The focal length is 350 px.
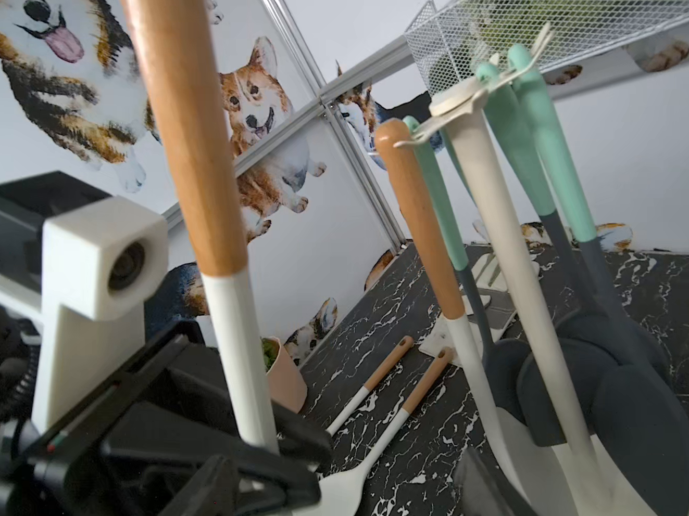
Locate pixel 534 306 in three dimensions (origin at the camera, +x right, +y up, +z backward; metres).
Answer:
(0.129, -0.031, -0.235)

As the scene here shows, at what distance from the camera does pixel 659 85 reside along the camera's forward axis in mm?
437

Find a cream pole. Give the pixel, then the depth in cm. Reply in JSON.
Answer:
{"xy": [502, 258], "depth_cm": 22.3}

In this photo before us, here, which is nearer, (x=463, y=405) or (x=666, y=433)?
(x=666, y=433)

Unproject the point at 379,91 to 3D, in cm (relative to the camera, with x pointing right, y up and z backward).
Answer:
(7.5, 32.5, -74.6)

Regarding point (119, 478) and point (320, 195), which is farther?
point (320, 195)

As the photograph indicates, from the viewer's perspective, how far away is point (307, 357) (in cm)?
84.6

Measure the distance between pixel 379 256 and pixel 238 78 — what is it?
529 millimetres

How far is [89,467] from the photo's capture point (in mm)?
123

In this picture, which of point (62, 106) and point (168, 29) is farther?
point (62, 106)

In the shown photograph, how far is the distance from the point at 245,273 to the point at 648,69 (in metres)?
0.569

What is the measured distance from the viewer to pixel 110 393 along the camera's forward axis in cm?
14.2

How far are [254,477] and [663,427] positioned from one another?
0.884 feet

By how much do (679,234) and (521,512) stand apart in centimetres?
64.7

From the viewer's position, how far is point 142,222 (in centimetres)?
11.4

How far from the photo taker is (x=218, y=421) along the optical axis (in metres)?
0.155

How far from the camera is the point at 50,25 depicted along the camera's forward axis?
0.594 metres

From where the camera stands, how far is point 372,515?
1.513 ft
